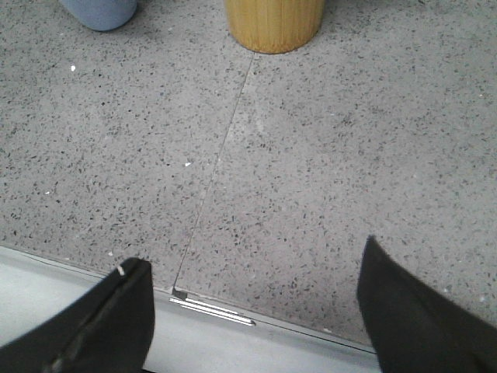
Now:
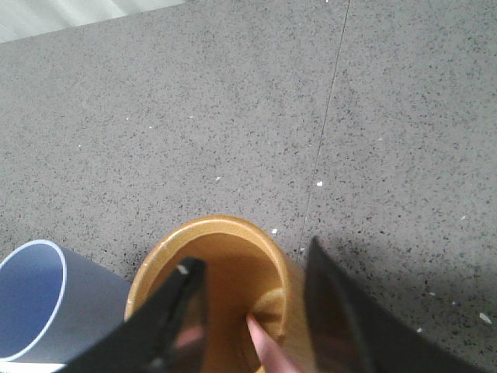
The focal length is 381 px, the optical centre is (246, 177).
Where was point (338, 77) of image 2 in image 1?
out of view
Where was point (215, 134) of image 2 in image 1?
out of view
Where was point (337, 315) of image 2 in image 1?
on the gripper
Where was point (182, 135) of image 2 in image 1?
out of view
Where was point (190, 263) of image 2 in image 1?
on the gripper
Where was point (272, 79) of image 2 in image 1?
out of view
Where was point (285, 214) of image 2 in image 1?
out of view
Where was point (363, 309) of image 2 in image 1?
on the gripper
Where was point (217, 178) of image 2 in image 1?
out of view
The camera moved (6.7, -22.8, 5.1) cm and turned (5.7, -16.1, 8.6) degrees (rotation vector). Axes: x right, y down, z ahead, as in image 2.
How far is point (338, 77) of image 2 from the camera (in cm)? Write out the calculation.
Same point in image 1: out of view, so can't triangulate
Depth: about 37.2 cm
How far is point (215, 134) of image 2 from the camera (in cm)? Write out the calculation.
Same point in image 1: out of view, so can't triangulate
Depth: about 40.2 cm
